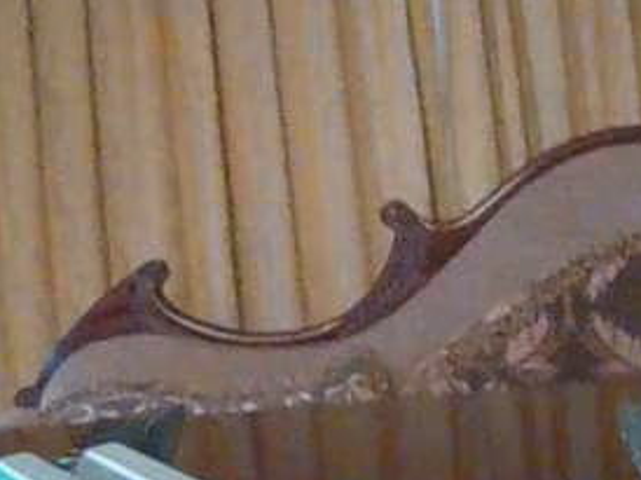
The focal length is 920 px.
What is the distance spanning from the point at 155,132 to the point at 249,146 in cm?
27.0

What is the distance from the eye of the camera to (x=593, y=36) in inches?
96.21

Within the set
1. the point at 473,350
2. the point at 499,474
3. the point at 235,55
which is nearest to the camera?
the point at 499,474

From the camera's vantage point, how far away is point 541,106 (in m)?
2.469

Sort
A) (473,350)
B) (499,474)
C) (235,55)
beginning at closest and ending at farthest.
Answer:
(499,474) → (473,350) → (235,55)

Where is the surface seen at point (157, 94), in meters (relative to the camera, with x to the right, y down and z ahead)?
(-0.455, -0.410, 2.584)

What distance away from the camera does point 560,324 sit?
5.527 feet

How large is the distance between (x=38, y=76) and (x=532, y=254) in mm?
1533

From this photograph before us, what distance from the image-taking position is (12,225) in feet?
8.753

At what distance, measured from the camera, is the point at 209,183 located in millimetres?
2577

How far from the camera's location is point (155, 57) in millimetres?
2579

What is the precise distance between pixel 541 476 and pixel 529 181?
4.675 ft

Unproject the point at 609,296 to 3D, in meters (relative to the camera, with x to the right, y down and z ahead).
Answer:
(0.533, 0.103, 1.668)

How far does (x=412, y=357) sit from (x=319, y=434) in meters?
1.194

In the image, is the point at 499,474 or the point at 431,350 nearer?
the point at 499,474

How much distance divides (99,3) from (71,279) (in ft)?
2.595

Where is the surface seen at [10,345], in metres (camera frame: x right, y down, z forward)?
(-0.895, 0.304, 2.695)

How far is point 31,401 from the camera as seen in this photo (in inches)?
81.93

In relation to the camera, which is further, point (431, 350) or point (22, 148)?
point (22, 148)

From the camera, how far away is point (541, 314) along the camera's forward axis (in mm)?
1700

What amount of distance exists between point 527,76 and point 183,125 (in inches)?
37.93

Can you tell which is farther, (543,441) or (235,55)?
(235,55)

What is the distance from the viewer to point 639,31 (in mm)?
2428
